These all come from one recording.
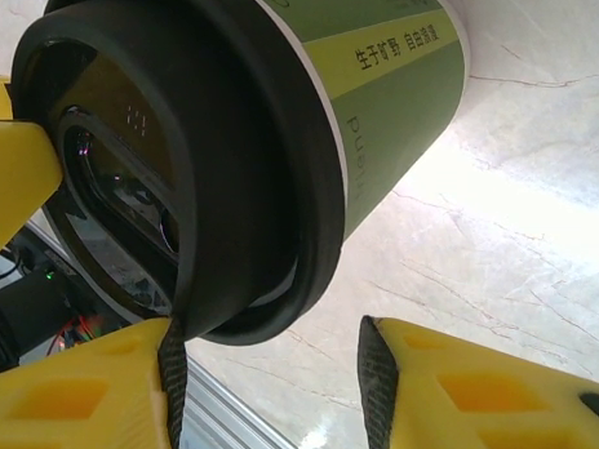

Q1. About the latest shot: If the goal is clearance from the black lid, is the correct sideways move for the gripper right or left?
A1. Right

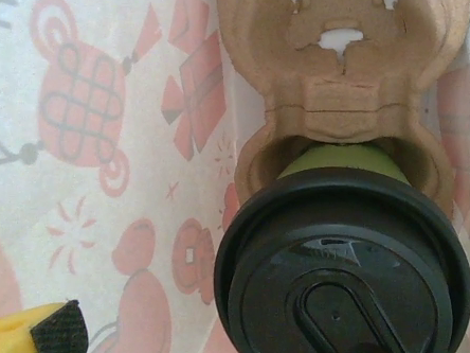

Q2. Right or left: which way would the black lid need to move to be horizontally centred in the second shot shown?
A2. Left

